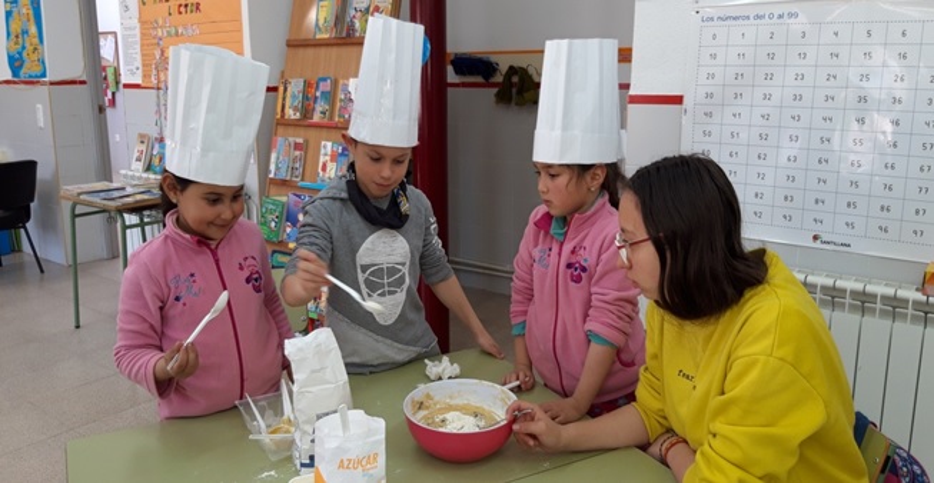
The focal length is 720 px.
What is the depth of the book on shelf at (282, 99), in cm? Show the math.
Opposite edges: (281, 78), (281, 119)
True size across the line of sight: about 22.3 cm
Size in the image = 119 - 78 = 41 px
Depth = focal length * true size / size in the image = 720 * 22.3 / 41 = 391.6 cm
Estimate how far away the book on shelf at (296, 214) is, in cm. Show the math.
Opposite edges: (302, 193), (284, 241)
True size across the line of sight: about 26.8 cm
Size in the image = sqrt((302 - 284)^2 + (241 - 193)^2) = 51 px
Depth = focal length * true size / size in the image = 720 * 26.8 / 51 = 378.4 cm
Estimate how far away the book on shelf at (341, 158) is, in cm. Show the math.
Opposite edges: (342, 143), (339, 176)
True size across the line of sight: about 17.0 cm
Size in the image = sqrt((342 - 339)^2 + (176 - 143)^2) = 33 px
Depth = focal length * true size / size in the image = 720 * 17.0 / 33 = 370.9 cm
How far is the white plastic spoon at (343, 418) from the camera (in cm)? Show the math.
Opposite edges: (342, 404), (345, 435)
True size across the line of sight: about 4.2 cm
Size in the image = sqrt((345 - 342)^2 + (435 - 404)^2) = 31 px
Depth = focal length * true size / size in the image = 720 * 4.2 / 31 = 97.5 cm
